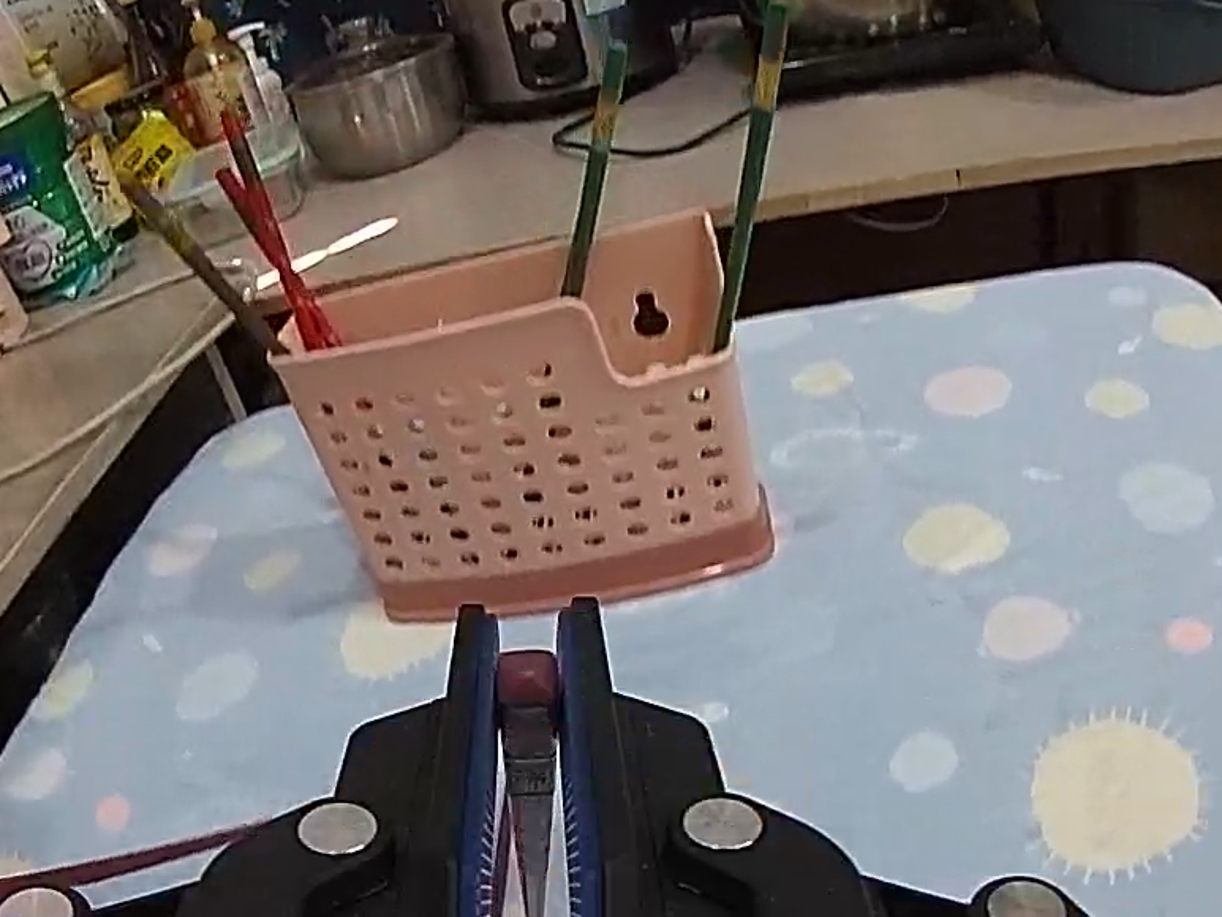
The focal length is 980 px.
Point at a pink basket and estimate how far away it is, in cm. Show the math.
Location: (520, 449)
Edges: (328, 474), (741, 387)
Apparent size = √((741 − 328)² + (474 − 387)²) = 422 px
Real size ≈ 18.0 cm
Depth = focal length × real size / apparent size = 980 × 18.0 / 422 = 41.8 cm
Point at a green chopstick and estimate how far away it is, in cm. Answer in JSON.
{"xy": [731, 285], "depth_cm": 36.7}
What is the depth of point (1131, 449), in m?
0.402
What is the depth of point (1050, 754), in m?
0.292
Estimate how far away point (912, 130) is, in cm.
73.9
